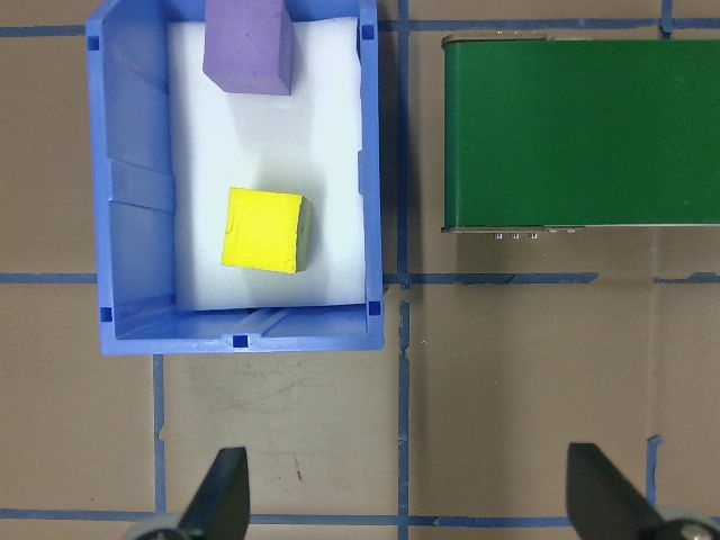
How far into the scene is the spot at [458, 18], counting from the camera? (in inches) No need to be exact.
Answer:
The spot at [458, 18] sits about 19 inches away.
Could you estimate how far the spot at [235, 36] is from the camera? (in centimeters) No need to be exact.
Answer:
That's 39 centimeters.
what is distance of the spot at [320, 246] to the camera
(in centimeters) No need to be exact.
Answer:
Estimated at 47 centimeters.
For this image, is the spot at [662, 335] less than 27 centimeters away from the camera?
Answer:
no
